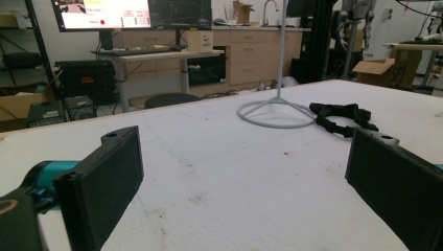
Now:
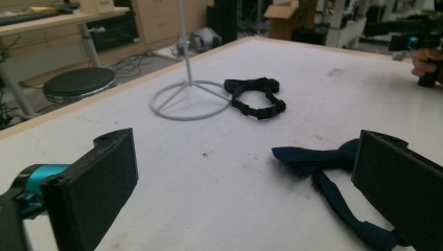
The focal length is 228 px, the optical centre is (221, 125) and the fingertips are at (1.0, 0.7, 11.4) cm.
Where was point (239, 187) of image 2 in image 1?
[321, 184]
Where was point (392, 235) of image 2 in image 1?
out of view
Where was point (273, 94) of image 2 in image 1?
[363, 120]
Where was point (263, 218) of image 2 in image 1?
[347, 214]
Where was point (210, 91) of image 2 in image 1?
[296, 108]
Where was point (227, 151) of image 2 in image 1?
[309, 155]
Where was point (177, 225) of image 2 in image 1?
[255, 197]
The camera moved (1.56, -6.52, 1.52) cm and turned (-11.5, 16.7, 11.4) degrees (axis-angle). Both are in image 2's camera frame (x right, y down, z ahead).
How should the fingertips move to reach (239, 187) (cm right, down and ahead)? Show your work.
Same point in image 1: (321, 184)
Lens distortion: small
Without the rotation = (321, 184) rotated by (11.5, -16.7, -11.4) degrees = (252, 122)
Parallax in y = 122 - 187 = -65 px
Pixels from centre = 122 - 125 = -3 px
Depth = (focal length × move down - pixels from centre × move ahead) / parallax = (228 × (-6.52) - (-3) × 1.52) / (-65) = (-1486.56 - (-4.56)) / (-65) = -1482 / (-65) = 22.8 cm
Right of the camera = (x - centre x) × depth / focal length = (239 - 221) × 22.8 / 228 = 1.8 cm
Down from the camera = (y - centre y) × depth / focal length = (187 - 125) × 22.8 / 228 = 6.2 cm
From the fingertips = (right, down, depth) - fingertips = (1.8, 6.2, 22.8) - (1.0, 0.7, 11.4) = (0.8, 5.5, 11.4) cm
If I closed now, would that point be between the fingertips? no
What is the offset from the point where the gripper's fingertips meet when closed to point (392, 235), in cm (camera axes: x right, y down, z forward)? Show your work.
Same point in image 1: out of view, so can't triangulate
Estimated depth ≈ 17.0 cm
Right of the camera ≈ 12.9 cm
Down from the camera ≈ 8.3 cm
From the fingertips = (right, down, depth) - fingertips = (12.9, 8.3, 17.0) - (1.0, 0.7, 11.4) = (11.9, 7.6, 5.6) cm
If I closed now, would that point be between the fingertips? no
